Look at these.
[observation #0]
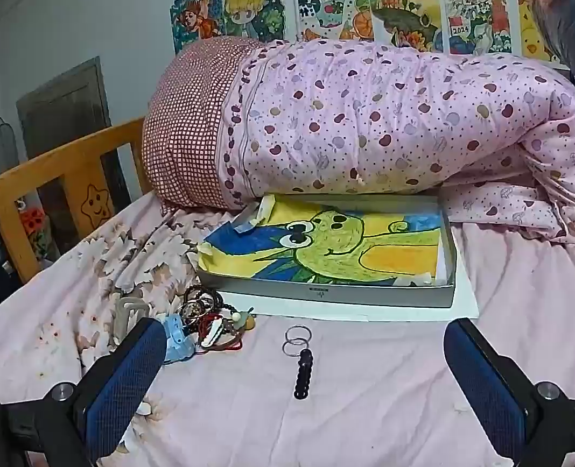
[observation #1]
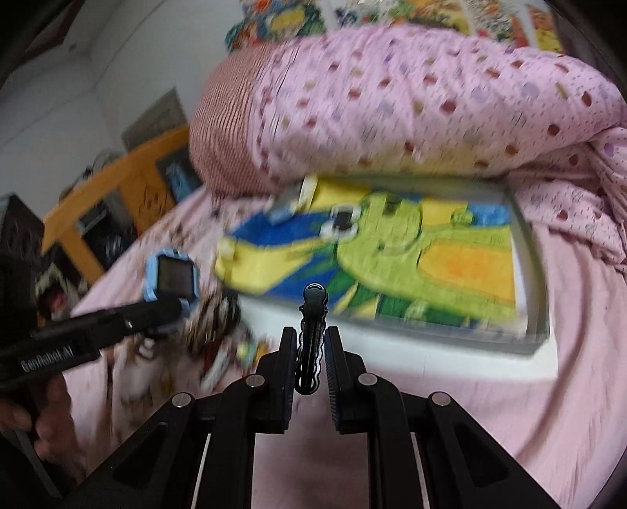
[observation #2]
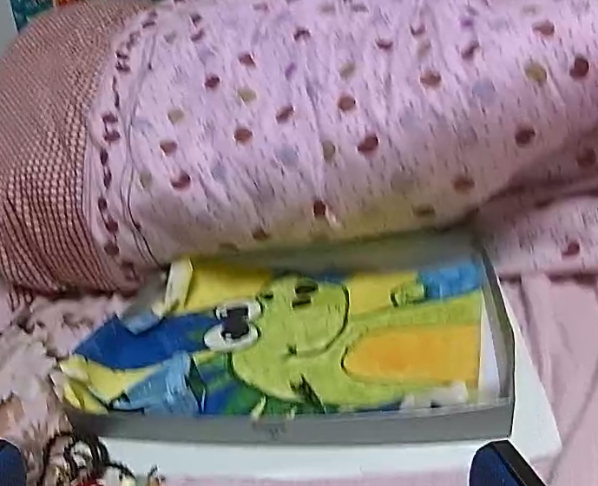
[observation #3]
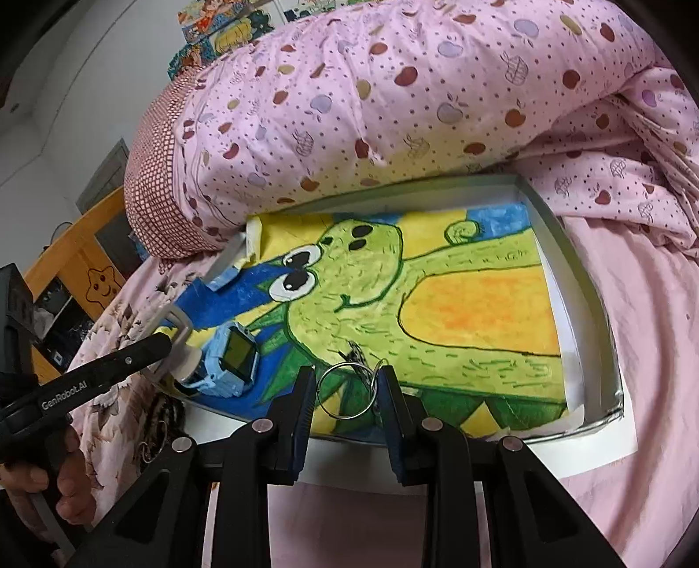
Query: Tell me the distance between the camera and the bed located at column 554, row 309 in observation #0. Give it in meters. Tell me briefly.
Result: 0.283 m.
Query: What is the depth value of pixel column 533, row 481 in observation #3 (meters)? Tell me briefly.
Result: It's 0.045 m away.
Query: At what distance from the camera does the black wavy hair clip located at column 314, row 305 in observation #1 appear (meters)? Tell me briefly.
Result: 0.115 m or so.
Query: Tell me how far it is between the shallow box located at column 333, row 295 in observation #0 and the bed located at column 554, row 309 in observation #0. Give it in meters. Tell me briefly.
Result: That's roughly 0.274 m.
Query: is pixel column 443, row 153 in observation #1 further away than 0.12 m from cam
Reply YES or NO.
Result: YES
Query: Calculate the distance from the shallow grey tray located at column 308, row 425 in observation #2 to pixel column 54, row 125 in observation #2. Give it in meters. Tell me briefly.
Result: Best guess: 0.461 m.
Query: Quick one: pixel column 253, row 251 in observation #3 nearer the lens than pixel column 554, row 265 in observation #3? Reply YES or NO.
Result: NO
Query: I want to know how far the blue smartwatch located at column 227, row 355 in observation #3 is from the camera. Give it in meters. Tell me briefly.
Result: It's about 0.169 m away.
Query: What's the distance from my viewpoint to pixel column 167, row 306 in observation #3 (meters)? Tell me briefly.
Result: Roughly 0.176 m.
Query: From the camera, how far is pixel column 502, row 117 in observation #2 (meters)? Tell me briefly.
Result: Approximately 0.403 m.
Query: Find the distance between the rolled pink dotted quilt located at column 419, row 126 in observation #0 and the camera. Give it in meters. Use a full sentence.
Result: The rolled pink dotted quilt located at column 419, row 126 in observation #0 sits about 0.437 m away.
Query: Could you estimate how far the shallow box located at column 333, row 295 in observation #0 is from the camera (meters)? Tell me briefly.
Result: About 0.393 m.
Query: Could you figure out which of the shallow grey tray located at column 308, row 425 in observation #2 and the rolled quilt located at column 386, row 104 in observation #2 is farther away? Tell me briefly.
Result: That's the rolled quilt.
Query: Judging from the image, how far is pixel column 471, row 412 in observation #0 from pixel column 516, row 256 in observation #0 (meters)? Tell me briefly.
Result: roughly 0.264 m
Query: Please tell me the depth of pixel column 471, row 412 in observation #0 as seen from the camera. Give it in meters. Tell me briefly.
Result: I'd estimate 0.224 m.
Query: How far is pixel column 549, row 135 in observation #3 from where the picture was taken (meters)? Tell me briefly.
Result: About 0.194 m from the camera.
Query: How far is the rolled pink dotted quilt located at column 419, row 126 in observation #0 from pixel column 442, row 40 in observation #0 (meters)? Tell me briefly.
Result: roughly 0.827 m
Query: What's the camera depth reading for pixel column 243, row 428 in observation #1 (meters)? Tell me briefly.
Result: 0.055 m from the camera.
